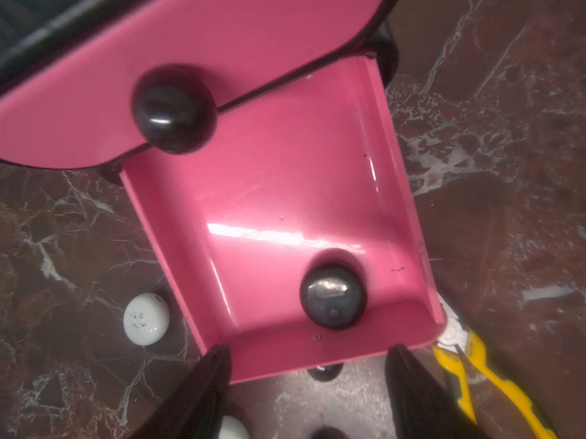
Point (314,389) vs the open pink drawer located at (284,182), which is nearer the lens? The open pink drawer located at (284,182).
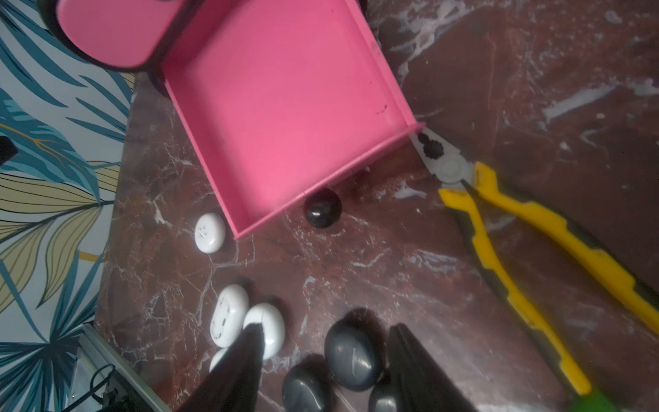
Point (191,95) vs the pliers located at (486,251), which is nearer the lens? The pliers located at (486,251).
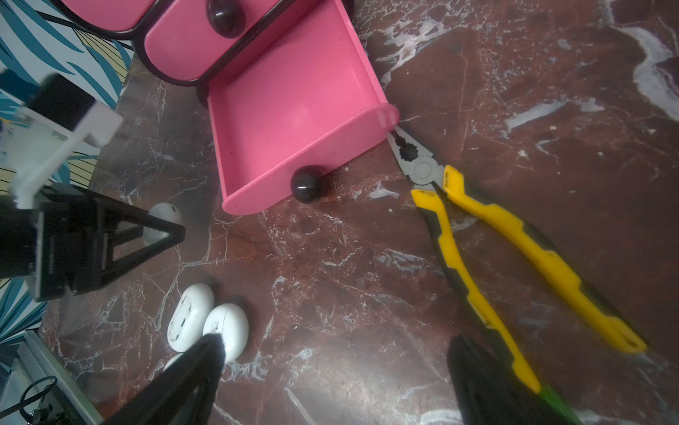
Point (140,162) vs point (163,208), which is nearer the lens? Point (163,208).
